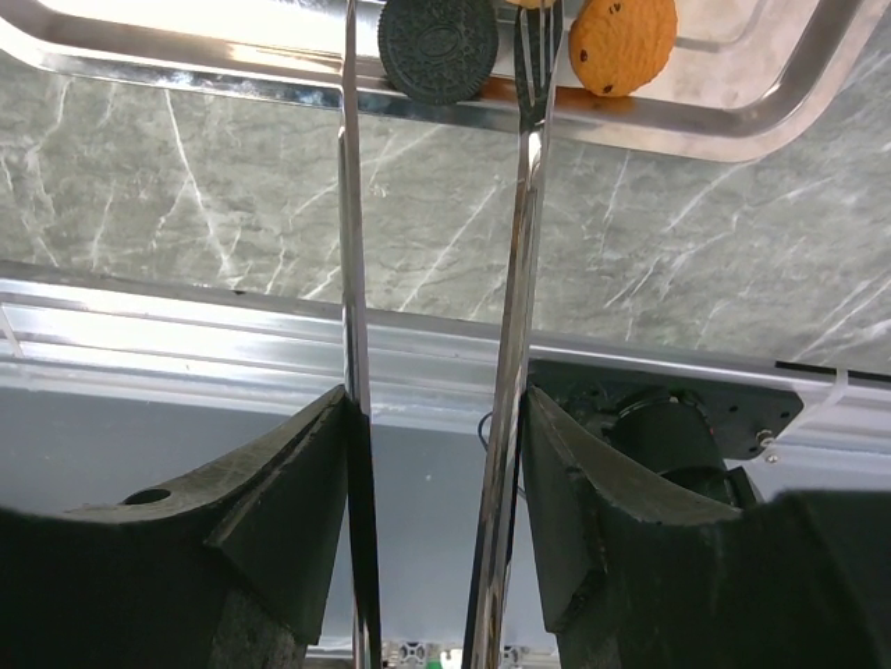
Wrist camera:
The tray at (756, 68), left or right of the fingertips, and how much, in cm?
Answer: 13.2 right
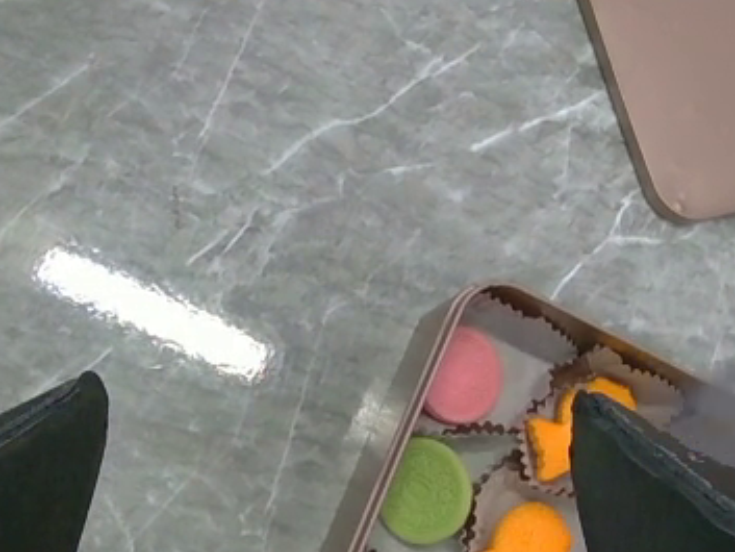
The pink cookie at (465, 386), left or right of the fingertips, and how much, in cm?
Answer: 4.8 right
